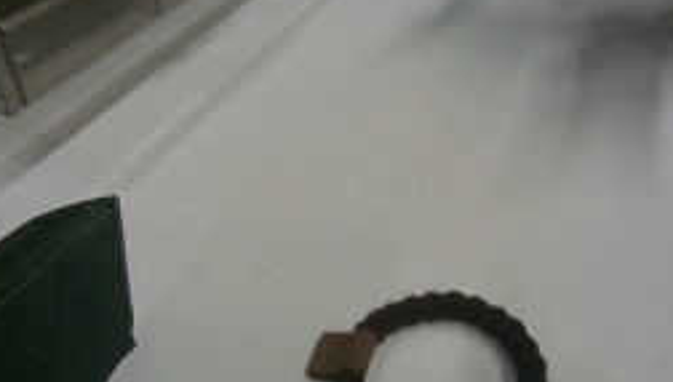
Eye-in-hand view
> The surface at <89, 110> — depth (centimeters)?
25.3
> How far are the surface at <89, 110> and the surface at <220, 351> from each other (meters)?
0.136
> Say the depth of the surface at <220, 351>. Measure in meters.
0.171
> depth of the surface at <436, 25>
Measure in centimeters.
32.1
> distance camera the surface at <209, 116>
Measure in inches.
10.0
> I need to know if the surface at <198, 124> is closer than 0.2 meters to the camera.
Nope
